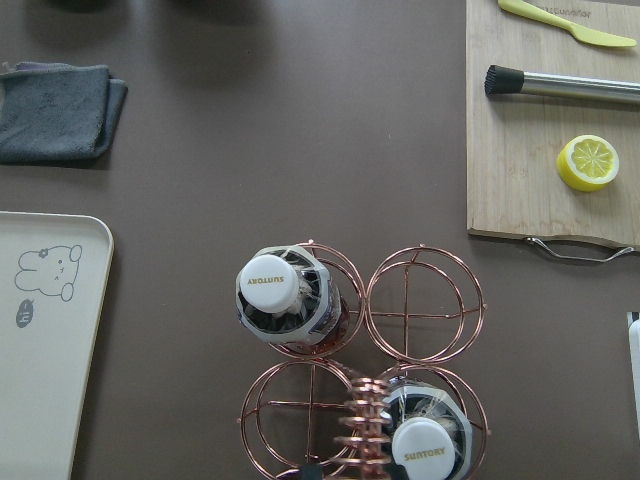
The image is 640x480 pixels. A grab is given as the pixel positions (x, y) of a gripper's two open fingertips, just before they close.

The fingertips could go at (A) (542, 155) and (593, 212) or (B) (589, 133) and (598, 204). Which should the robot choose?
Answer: B

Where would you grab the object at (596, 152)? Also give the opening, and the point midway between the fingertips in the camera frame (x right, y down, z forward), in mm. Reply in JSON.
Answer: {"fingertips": [[555, 142], [611, 192]], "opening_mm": 80, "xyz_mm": [289, -83, 511]}

